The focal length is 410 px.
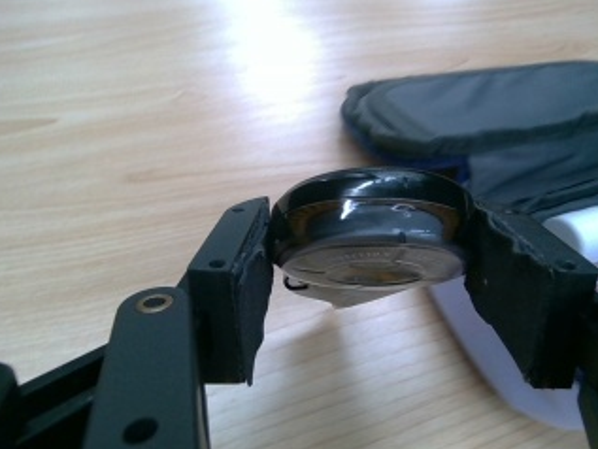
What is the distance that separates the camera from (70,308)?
0.178 metres

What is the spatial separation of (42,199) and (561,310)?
0.223 m

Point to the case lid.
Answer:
(534,106)

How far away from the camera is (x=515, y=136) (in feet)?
0.600

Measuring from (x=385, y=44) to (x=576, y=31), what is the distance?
174mm

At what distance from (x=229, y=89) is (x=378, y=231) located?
8.16 inches

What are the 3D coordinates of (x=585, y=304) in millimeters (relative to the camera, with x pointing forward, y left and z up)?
(66, -49, -14)

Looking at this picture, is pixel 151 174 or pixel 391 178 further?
pixel 151 174

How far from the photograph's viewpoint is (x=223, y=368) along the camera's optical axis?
0.076 metres

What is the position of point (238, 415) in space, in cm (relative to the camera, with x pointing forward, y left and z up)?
(15.6, 2.2, -7.2)

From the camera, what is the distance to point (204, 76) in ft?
0.877

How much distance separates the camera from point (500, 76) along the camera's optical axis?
0.246 m

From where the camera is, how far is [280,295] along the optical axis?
18.4cm

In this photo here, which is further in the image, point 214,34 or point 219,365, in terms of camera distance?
point 214,34

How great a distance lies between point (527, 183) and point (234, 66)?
0.637 ft

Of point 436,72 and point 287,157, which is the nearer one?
point 287,157

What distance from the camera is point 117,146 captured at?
0.757ft

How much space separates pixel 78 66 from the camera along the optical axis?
0.875 feet
